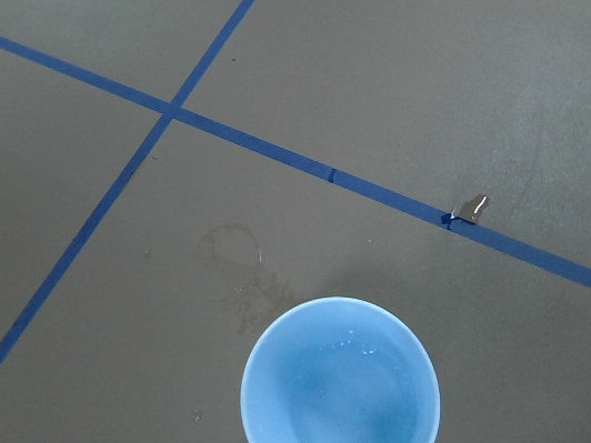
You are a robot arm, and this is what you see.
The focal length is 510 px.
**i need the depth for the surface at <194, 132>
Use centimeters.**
Roughly 36.0 cm from the viewpoint.

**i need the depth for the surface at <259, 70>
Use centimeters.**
Roughly 37.0 cm from the viewpoint.

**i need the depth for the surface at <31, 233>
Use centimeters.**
Roughly 35.4 cm from the viewpoint.

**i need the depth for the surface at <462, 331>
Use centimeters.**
Roughly 27.8 cm from the viewpoint.

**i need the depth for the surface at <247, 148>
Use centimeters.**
Roughly 34.7 cm from the viewpoint.

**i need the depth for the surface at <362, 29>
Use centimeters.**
Roughly 36.6 cm from the viewpoint.

